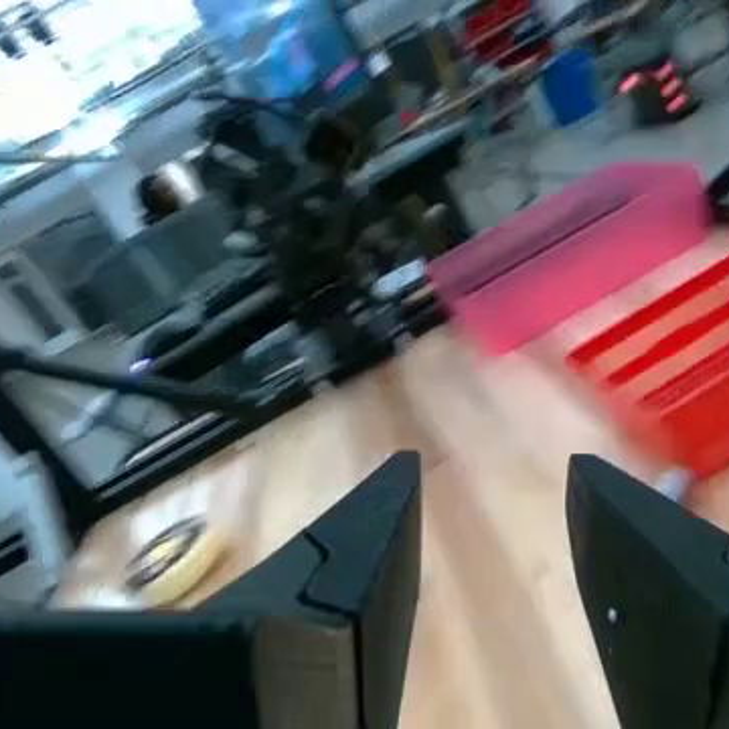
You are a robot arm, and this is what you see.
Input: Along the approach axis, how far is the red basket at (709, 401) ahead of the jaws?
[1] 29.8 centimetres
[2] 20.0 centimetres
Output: [2] 20.0 centimetres
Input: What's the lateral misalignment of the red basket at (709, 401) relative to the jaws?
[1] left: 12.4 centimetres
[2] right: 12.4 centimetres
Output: [2] right: 12.4 centimetres
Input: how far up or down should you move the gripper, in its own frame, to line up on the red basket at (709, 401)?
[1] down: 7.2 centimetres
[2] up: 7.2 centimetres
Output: [1] down: 7.2 centimetres
